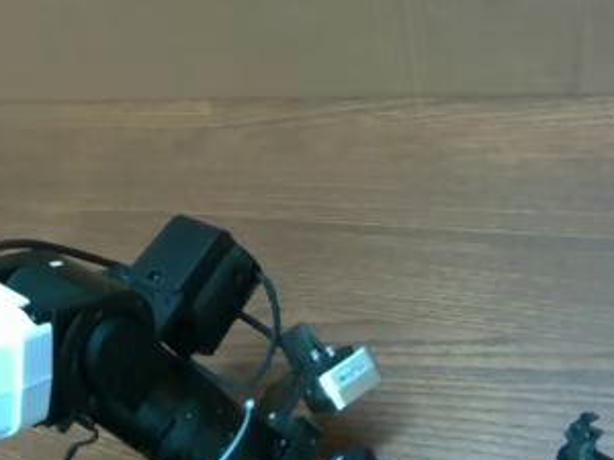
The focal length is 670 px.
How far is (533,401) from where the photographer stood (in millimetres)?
480

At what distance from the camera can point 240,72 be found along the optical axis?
28.42 inches

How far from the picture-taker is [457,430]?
479 mm

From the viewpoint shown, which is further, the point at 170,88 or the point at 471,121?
the point at 170,88

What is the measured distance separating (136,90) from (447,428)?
0.534m

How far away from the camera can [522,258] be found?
54.9cm

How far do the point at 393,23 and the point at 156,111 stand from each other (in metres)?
0.306

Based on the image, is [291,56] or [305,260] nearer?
[305,260]

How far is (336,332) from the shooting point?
54.7 cm

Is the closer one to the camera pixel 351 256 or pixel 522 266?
pixel 522 266

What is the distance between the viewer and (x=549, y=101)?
64.1 cm

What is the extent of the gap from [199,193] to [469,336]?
308 mm

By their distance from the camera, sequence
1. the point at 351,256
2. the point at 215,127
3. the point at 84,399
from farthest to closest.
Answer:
the point at 215,127 → the point at 351,256 → the point at 84,399

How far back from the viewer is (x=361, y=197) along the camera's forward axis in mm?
626

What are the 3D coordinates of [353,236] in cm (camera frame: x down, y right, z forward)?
(0.6, 3.9, 60.2)

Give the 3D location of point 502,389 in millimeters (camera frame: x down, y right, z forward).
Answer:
(113, 136, 489)

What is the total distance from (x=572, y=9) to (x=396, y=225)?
0.227m

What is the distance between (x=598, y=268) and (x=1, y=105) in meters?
0.762

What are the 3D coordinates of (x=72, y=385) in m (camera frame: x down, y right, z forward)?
(0.069, -0.104, 0.284)

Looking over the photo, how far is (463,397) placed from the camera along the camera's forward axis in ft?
1.615

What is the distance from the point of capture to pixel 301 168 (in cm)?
66.6

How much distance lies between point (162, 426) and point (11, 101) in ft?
2.276

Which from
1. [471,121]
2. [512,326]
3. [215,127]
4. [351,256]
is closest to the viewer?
[512,326]
